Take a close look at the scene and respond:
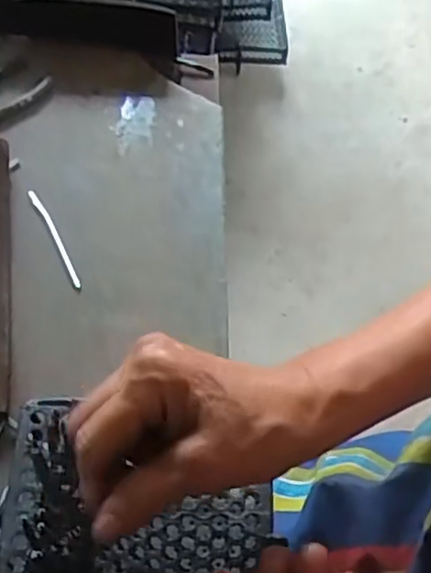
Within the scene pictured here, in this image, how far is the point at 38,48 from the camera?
0.727m

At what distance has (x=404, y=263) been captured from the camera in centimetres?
128.9

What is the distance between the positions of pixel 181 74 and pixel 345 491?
1.457 feet

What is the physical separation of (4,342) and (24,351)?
15 mm

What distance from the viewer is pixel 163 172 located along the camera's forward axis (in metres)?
0.631

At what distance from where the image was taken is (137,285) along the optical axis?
55.8 cm

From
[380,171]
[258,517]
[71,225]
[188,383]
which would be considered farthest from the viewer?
[380,171]

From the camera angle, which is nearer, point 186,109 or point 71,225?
point 71,225

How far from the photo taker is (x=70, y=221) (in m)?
0.590

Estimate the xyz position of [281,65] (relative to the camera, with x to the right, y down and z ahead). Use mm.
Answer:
(132, -435, 1475)

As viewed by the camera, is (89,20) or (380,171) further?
(380,171)

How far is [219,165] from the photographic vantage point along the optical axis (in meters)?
0.632

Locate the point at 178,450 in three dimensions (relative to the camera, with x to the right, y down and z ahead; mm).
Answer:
(-16, 69, 291)

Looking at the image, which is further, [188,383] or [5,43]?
[5,43]

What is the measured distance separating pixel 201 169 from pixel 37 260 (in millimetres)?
164

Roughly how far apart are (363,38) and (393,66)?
88 millimetres

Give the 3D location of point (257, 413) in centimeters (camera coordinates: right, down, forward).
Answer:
(1.8, 5.4, 29.7)

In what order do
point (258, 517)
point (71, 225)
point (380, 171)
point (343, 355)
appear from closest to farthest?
point (343, 355)
point (258, 517)
point (71, 225)
point (380, 171)

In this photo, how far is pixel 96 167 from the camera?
62.5 centimetres

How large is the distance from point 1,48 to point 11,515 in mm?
514

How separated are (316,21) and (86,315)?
49.11 inches

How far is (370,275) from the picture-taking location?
128.1 cm

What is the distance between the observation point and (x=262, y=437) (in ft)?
0.969
